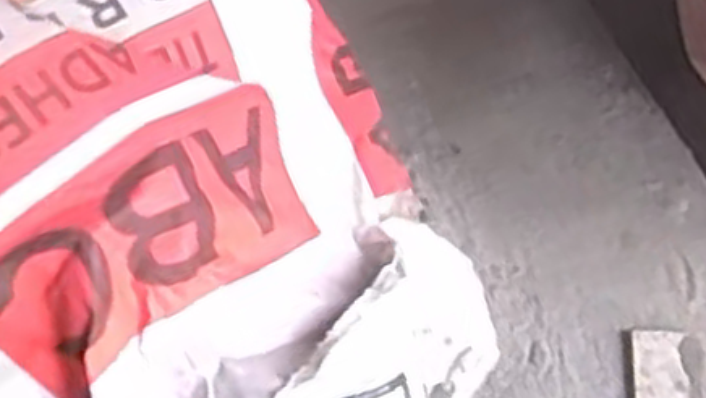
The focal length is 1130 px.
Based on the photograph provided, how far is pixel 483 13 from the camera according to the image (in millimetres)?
726

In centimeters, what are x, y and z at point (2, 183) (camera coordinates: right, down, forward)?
(-13.7, -0.6, 44.6)

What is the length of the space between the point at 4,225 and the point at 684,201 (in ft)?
1.350

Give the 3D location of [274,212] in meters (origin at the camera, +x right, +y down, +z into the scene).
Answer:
(-0.036, 0.007, 0.525)

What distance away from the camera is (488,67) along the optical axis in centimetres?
71.1

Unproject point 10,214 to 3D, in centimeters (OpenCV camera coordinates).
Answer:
(-13.4, 0.6, 44.6)

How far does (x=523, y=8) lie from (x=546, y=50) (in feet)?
0.109

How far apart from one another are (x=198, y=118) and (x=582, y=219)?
278 millimetres

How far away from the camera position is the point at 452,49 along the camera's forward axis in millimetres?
716

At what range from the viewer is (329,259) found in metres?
0.539

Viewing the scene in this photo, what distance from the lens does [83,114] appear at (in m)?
0.459

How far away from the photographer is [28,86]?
0.456m

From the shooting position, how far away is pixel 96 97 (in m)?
0.465

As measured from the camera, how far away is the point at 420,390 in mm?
510

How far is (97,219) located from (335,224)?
0.472 feet

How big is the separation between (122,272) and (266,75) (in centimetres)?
14.8

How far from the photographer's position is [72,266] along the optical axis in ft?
1.452
